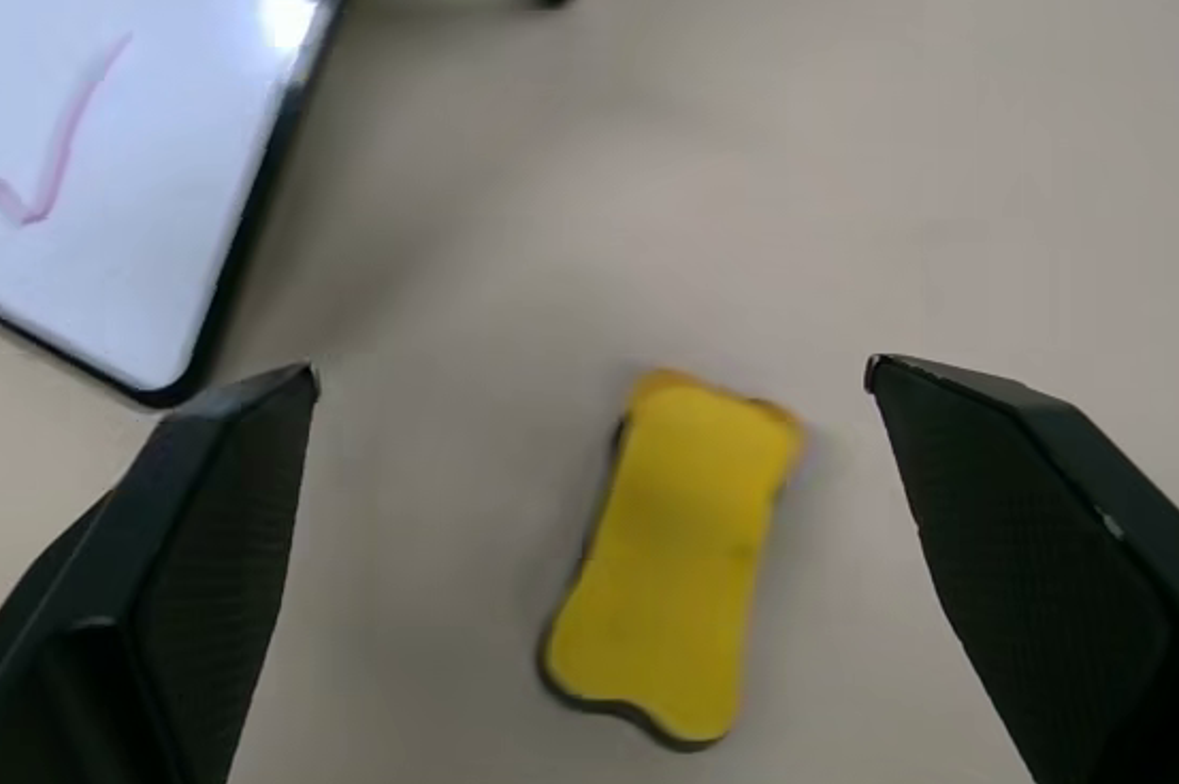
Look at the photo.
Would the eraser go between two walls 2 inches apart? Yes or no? Yes
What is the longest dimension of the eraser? 2.6 inches
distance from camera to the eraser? 6.2 inches
